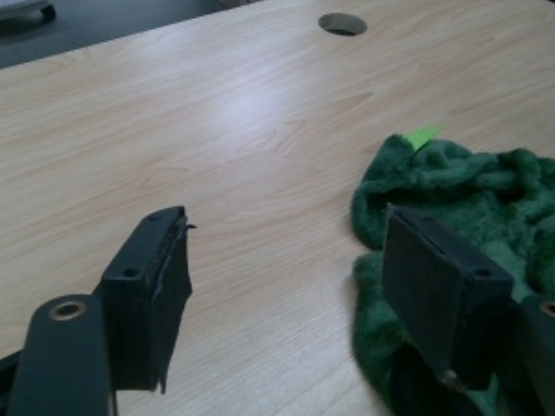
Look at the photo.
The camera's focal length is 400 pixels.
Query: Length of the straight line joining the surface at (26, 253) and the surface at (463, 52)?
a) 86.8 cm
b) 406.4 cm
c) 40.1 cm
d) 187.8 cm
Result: c
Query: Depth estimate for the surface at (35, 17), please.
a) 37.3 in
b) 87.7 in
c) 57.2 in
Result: c
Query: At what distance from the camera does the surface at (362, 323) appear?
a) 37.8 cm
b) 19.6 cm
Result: b
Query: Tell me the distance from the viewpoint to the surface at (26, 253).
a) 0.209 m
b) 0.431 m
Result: a
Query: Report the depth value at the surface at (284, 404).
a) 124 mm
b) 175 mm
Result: b
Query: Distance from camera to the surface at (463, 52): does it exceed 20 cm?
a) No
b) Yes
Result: b
